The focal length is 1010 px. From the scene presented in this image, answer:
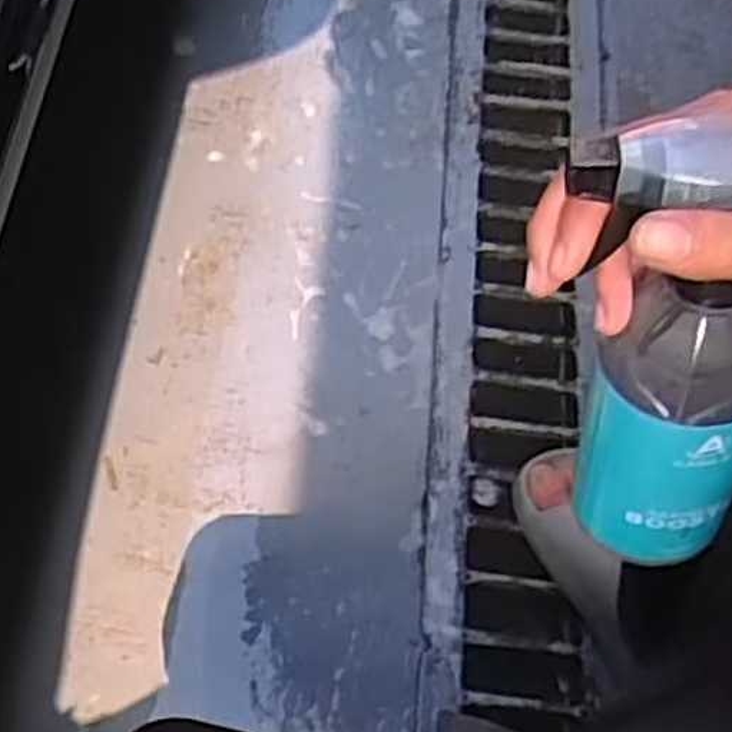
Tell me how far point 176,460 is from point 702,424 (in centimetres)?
61.8

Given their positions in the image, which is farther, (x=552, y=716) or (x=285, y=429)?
(x=285, y=429)

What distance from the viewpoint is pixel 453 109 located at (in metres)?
1.178

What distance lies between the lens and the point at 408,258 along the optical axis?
1075mm

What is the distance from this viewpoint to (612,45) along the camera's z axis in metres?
1.273

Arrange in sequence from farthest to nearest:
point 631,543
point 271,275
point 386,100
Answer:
point 386,100, point 271,275, point 631,543

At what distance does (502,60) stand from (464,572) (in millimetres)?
646

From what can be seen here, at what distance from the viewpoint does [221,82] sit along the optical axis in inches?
45.92

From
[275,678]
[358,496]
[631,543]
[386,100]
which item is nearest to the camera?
[631,543]

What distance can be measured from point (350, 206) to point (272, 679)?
50.9cm

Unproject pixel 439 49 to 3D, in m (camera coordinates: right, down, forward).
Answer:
(0.086, -0.378, 1.237)

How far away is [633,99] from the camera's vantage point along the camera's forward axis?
1229 millimetres

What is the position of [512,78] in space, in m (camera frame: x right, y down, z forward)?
(0.171, -0.340, 1.228)

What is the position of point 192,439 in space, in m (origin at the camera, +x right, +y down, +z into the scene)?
(-0.164, 0.069, 0.946)

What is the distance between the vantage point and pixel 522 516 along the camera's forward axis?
3.037 feet

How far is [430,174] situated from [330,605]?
0.498m

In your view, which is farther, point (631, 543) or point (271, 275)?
point (271, 275)

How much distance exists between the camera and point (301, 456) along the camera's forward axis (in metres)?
0.949

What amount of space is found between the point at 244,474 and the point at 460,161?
0.448 metres

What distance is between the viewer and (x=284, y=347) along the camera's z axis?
1005 mm

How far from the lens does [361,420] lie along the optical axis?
977 mm

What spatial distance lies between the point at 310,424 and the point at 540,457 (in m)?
0.216
